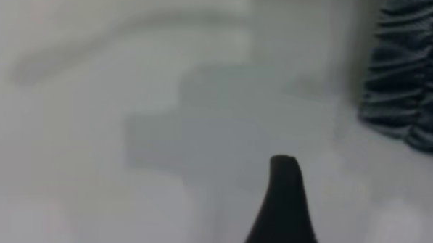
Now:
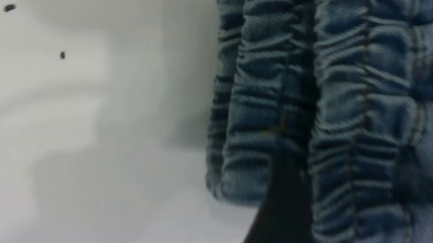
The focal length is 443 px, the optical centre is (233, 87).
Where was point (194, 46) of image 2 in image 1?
out of view
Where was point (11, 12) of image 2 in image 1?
out of view
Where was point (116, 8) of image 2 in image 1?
out of view
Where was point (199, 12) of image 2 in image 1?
out of view
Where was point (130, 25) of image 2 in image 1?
out of view
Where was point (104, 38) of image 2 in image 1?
out of view
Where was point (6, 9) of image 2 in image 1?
out of view
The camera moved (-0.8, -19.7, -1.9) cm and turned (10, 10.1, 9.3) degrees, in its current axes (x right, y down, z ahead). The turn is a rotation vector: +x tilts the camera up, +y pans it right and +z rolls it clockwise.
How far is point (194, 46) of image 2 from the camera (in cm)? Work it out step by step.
In image 1: out of view, so can't triangulate
Depth ~ 27.4 cm
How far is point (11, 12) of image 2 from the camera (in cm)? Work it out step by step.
In image 1: out of view, so can't triangulate
Depth ~ 25.5 cm
